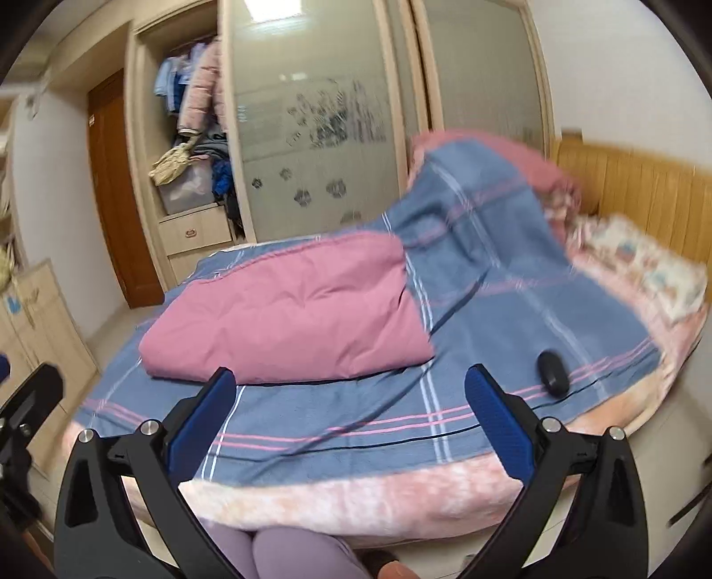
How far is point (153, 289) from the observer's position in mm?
1726

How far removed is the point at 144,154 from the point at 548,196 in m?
1.87

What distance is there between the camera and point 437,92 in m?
1.05

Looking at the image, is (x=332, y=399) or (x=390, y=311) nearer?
(x=332, y=399)

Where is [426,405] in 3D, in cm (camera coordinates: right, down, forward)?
(9.8, 15.4, 33.7)

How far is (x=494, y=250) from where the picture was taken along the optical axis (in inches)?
29.34

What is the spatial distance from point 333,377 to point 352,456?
138 mm

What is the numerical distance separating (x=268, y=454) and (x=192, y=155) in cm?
138.4

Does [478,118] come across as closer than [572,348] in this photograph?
No

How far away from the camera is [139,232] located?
59.07 inches

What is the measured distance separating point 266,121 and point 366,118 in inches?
18.37

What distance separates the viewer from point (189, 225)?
1.22 metres

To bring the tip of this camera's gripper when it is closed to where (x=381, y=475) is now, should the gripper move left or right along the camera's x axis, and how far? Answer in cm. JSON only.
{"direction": "right", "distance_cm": 2.9}

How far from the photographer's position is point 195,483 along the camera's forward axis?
0.23 meters

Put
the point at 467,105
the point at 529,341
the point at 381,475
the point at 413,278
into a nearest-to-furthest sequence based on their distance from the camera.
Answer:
the point at 381,475, the point at 529,341, the point at 413,278, the point at 467,105

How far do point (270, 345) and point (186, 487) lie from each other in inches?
10.15

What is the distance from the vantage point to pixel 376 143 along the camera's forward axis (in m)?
1.15

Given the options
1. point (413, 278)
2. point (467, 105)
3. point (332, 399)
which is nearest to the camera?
point (332, 399)

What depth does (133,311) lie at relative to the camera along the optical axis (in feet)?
5.64

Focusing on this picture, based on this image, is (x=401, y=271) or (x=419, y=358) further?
(x=401, y=271)

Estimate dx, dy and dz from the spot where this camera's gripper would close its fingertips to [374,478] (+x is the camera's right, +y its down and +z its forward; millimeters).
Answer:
(21, 173, 126)

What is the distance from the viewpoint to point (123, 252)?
154.4 centimetres

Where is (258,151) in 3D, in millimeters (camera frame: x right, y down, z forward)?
(-440, -648, 1079)

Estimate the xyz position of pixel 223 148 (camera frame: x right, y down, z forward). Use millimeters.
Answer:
(-645, -705, 1091)

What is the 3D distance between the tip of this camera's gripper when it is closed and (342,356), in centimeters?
28.2

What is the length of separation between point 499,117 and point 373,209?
3.109 feet

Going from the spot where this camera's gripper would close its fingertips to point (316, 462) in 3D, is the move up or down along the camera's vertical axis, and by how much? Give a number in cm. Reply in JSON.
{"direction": "down", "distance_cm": 16.4}
